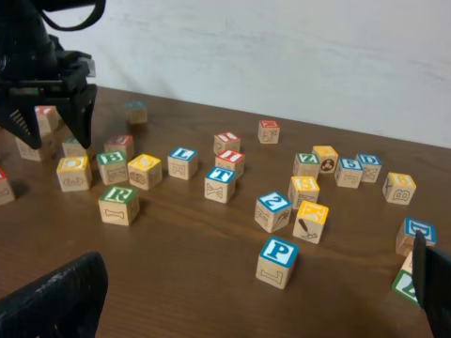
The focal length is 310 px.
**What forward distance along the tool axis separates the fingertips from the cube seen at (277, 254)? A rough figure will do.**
146 millimeters

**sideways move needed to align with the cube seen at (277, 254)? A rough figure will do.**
right: 17 millimeters

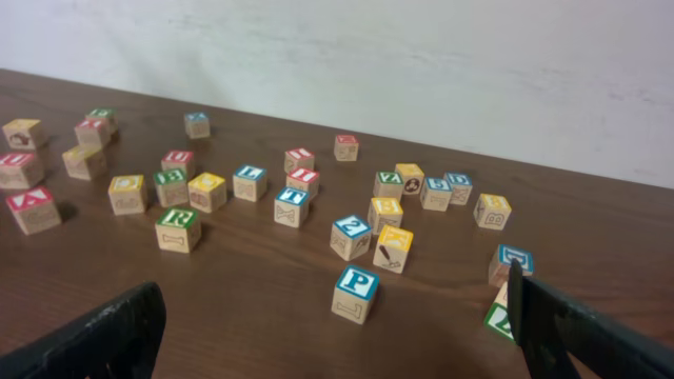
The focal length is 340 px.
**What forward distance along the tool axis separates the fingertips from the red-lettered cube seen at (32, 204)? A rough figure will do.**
208 millimeters

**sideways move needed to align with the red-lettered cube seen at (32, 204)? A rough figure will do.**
left: 284 millimeters

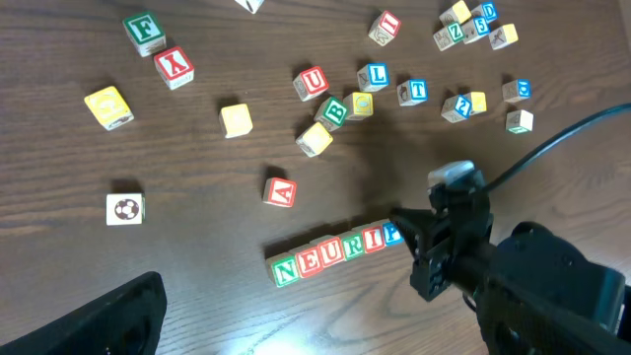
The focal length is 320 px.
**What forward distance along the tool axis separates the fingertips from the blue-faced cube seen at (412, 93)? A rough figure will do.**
396 millimeters

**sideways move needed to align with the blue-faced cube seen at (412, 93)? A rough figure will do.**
right: 136 millimeters

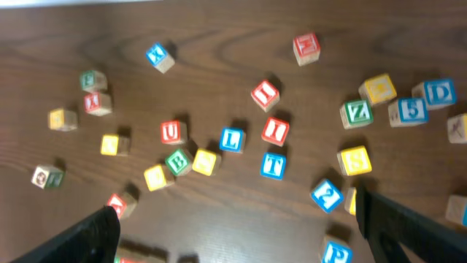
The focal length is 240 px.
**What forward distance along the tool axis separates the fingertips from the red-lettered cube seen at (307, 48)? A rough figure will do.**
276 millimeters

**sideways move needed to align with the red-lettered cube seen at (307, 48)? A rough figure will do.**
right: 104 millimeters

